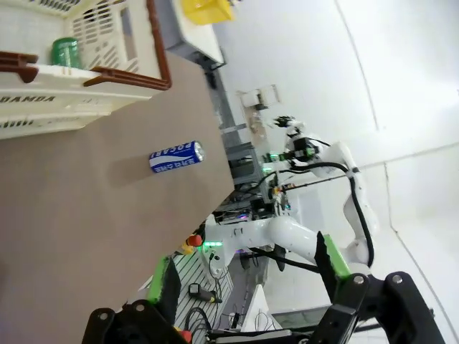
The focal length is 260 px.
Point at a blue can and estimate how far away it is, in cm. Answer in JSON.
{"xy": [177, 158], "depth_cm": 58.9}
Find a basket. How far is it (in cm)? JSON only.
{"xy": [51, 99], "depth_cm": 22.3}
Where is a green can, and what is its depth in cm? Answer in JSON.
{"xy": [66, 52], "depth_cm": 34.2}
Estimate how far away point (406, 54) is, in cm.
277.4
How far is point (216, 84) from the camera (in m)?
3.962
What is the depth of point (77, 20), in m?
0.374
